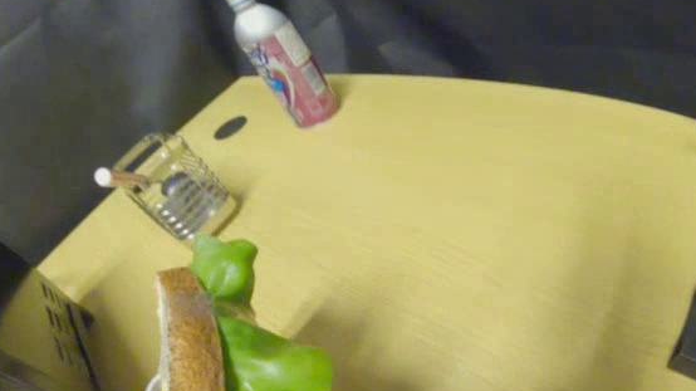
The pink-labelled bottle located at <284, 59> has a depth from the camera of 39.7 cm.
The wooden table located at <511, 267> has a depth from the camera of 26.2 cm.
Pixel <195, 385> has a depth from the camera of 8.9 cm.
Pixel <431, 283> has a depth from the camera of 26.8 cm.
